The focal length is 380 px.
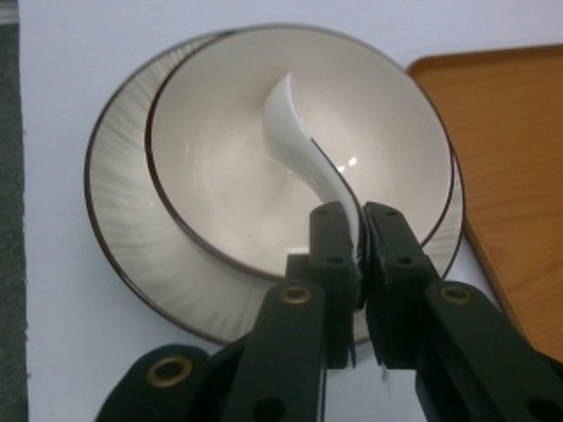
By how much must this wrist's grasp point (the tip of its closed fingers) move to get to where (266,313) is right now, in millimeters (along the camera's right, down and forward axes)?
(-23, 10, -45)

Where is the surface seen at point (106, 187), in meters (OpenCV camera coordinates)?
(-0.073, -0.010, 0.167)

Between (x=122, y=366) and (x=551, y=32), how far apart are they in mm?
403

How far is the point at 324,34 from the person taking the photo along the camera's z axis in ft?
0.55

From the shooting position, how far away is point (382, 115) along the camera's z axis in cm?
17.9

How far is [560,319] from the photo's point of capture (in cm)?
19.7

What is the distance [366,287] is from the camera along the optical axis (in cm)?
9.1

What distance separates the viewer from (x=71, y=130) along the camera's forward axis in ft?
0.72

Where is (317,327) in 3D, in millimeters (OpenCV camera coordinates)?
(6, 19, 62)

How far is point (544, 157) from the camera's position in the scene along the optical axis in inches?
9.63

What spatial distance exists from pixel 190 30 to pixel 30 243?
163 mm

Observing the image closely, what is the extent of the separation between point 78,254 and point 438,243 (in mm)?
172

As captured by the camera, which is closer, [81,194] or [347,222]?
[347,222]

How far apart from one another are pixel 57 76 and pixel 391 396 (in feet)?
0.83

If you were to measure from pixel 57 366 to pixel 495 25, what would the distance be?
0.38m

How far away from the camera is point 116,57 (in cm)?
24.4

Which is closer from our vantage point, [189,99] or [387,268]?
[387,268]

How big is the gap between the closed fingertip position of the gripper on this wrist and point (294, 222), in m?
0.06

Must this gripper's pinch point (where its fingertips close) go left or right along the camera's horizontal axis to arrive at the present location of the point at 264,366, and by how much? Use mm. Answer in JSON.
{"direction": "left", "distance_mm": 23}

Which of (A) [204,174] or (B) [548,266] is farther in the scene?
(B) [548,266]

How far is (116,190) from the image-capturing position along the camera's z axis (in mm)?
167

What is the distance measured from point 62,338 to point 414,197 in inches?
6.53

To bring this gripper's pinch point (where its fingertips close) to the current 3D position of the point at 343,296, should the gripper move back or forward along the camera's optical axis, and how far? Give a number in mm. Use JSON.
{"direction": "back", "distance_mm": 34}

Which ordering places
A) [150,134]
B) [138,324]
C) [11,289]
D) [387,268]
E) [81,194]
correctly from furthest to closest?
[11,289] > [81,194] > [138,324] > [150,134] > [387,268]

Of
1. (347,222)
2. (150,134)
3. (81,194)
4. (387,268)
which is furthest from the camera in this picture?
(81,194)

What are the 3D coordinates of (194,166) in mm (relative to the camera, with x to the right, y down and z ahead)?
(-35, -18, 159)

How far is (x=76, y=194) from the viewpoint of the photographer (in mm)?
203
